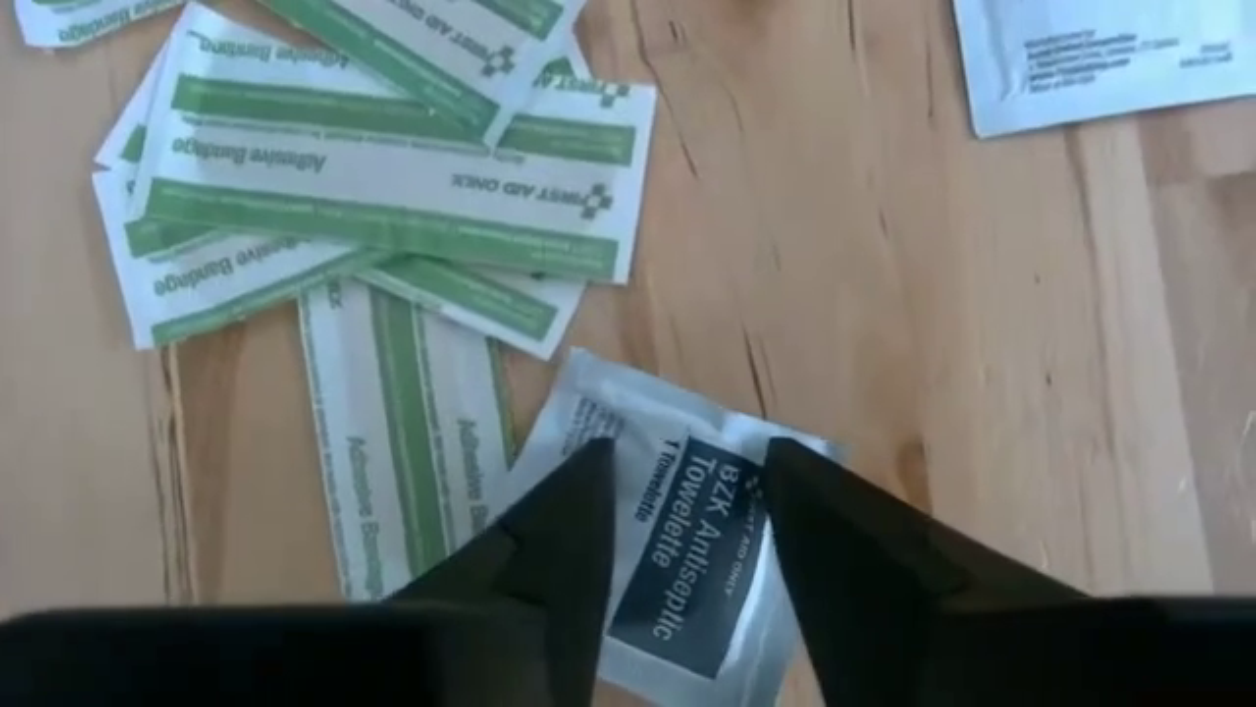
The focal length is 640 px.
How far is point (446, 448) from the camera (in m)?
0.106
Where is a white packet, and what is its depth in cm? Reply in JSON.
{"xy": [699, 641], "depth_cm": 10.5}
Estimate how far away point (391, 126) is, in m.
0.104
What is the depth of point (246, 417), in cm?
10.4
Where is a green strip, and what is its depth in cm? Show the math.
Location: (434, 234)
Endpoints: (150, 195), (615, 260)
Apparent span = sqrt((615 - 150)^2 + (260 - 195)^2) = 470 px
Real span: about 7.7 cm
Distance from the camera = focal length * real span / apparent span = 640 * 7.7 / 470 = 10.5 cm
